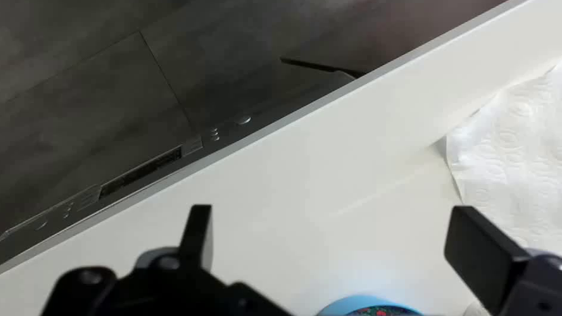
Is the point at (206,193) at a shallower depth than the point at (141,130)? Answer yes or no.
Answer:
yes
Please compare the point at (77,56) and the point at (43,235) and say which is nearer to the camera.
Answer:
the point at (43,235)
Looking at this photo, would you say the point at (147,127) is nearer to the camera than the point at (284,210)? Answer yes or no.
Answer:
no
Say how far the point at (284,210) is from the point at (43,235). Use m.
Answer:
around 0.304 m
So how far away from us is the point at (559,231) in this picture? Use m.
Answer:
around 0.556 m
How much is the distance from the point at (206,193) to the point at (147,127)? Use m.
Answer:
around 0.871 m
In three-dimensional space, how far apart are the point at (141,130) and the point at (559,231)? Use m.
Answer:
around 1.058 m
